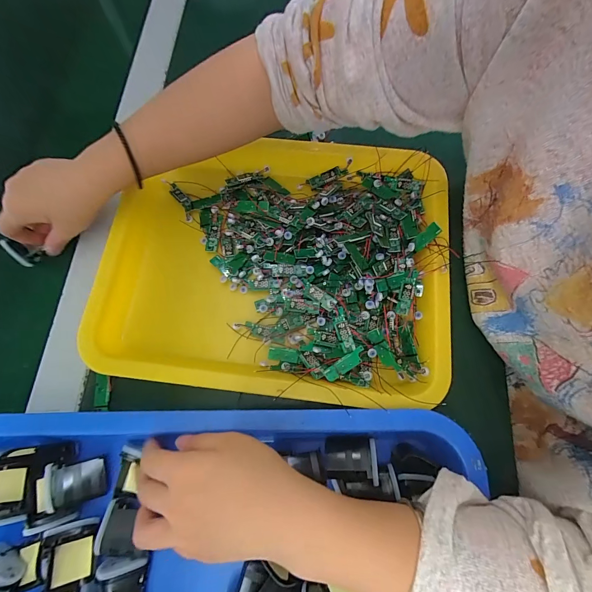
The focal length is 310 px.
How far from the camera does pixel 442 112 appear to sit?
23.7 cm

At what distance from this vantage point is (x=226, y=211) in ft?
1.094

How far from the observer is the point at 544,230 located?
0.208 meters

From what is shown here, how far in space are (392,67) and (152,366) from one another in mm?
290

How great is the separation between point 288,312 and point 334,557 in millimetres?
184

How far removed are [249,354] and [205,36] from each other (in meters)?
0.639

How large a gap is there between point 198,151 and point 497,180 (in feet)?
0.832

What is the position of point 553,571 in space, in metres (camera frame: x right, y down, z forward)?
(0.135, 0.144, 0.161)

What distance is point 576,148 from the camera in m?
0.174

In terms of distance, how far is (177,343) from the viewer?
0.303m

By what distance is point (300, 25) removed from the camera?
0.202 metres

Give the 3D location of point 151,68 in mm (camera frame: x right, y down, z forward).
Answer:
(-355, -560, 753)

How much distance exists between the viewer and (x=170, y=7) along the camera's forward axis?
1.996ft

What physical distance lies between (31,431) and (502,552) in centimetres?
33.9

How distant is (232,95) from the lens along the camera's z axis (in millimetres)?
260

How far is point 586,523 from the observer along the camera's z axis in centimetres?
18.3

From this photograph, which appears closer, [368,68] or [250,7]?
[368,68]

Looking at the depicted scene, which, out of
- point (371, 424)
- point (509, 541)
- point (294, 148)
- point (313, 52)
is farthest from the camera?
point (294, 148)

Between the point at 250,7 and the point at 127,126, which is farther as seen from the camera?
the point at 250,7

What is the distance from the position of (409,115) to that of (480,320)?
18.6cm

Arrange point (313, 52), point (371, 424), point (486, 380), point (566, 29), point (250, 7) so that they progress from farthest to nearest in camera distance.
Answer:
point (250, 7), point (486, 380), point (371, 424), point (313, 52), point (566, 29)

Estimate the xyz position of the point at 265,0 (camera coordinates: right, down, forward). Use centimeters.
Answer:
(-5.7, -56.1, 58.2)

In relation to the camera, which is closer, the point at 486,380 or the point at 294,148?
the point at 486,380
